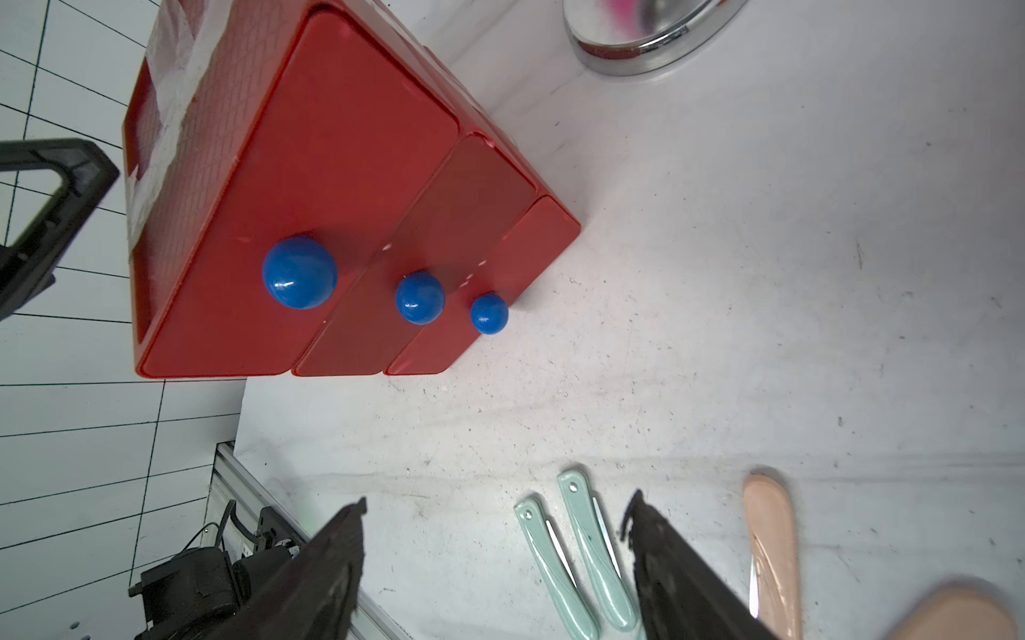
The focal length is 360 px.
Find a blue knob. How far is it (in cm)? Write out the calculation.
Position in the image: (300, 270)
Endpoints: (275, 298), (324, 249)
Size in the image = sqrt((324 - 275)**2 + (298 - 249)**2) = 69 px
Real size ~ 2.9 cm
Depth = focal length * real size / size in the image = 360 * 2.9 / 69 = 15.1 cm
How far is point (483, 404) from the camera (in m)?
0.33
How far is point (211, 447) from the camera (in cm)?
61.9
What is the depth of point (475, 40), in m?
0.38
